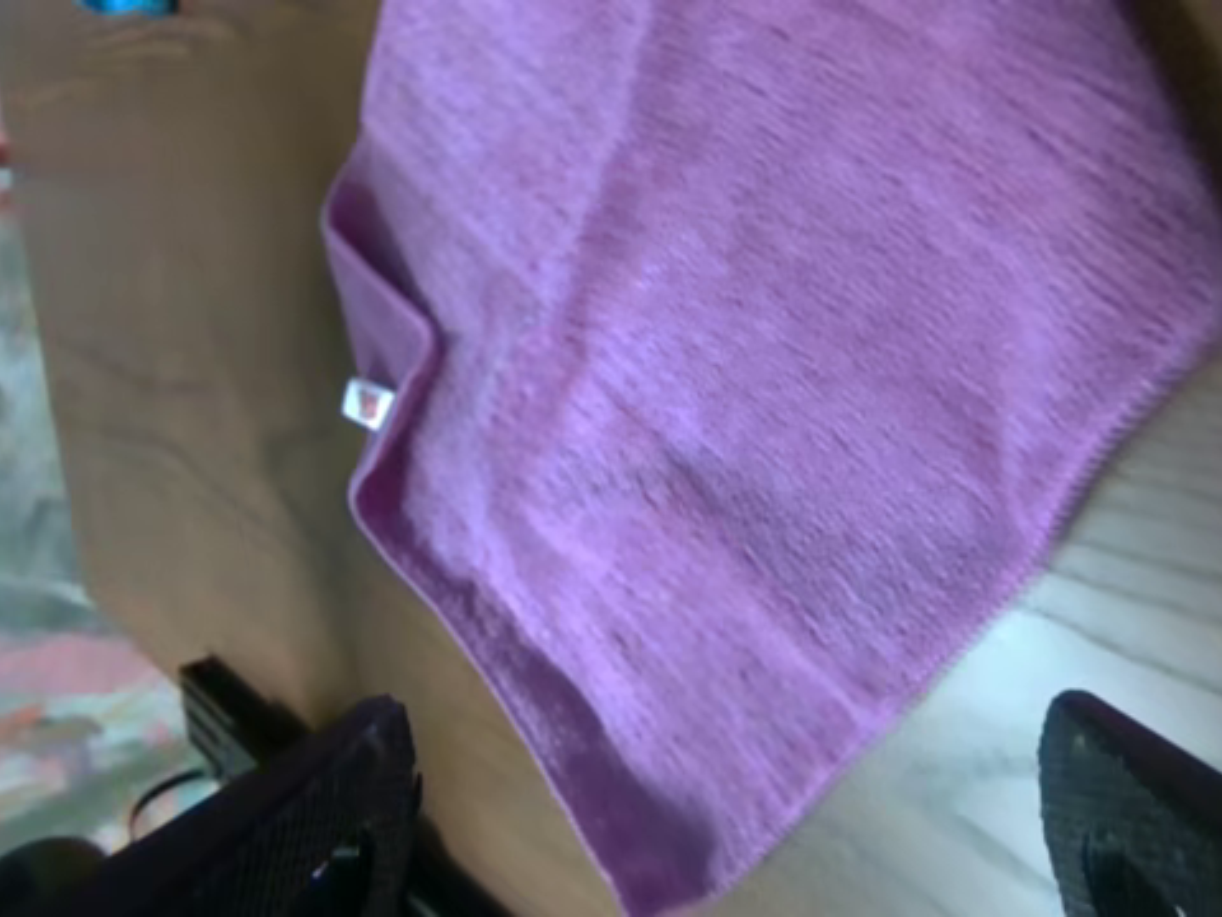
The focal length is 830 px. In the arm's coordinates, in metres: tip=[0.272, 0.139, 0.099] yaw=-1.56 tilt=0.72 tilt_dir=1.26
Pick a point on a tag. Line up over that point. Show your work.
Tag: pixel (370, 398)
Where the gripper would land: (1035, 541)
Offset right in the picture ≈ -0.267 m
Offset up in the picture ≈ 0.004 m
Picture right, in the arm's axes = (cos(yaw), sin(yaw)) = (cos(-1.56), sin(-1.56)) = (0.011, -1.000)
Picture up, in the arm's axes = (-sin(yaw), cos(yaw)) = (1.000, 0.011)
Move = offset right × picture right + offset up × picture up = -0.267 × (0.011, -1.000) + 0.004 × (1.000, 0.011) = (0.001, 0.267) m
Target = tip + move = (0.272, 0.139) + (0.001, 0.267) = (0.273, 0.406) m
Length of the move = √(0.001² + 0.267²) = 0.267 m
Lined up before the move (within 0.02 m)? 0.267 ≥ 0.02, so no
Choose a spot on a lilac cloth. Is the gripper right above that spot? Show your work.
Lilac cloth: pixel (782, 253)
Where the gripper would land: (1035, 541)
Offset right in the picture ≈ -0.070 m
Offset up in the picture ≈ 0.060 m
Picture right, in the arm's axes = (cos(yaw), sin(yaw)) = (cos(-1.56), sin(-1.56)) = (0.011, -1.000)
Picture up, in the arm's axes = (-sin(yaw), cos(yaw)) = (1.000, 0.011)
Move = offset right × picture right + offset up × picture up = -0.070 × (0.011, -1.000) + 0.060 × (1.000, 0.011) = (0.059, 0.071) m
Target = tip + move = (0.272, 0.139) + (0.059, 0.071) = (0.331, 0.210) m
Length of the move = √(0.059² + 0.071²) = 0.092 m
Lined up (within 0.02 m)? 0.092 ≥ 0.02, so no
